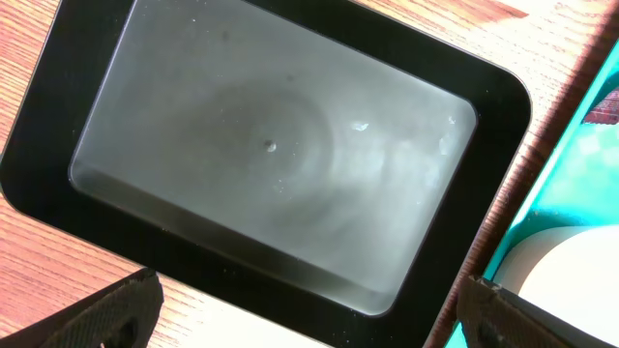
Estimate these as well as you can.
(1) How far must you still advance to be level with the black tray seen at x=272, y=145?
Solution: 14 centimetres
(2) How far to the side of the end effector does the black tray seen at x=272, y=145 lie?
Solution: 3 centimetres to the left
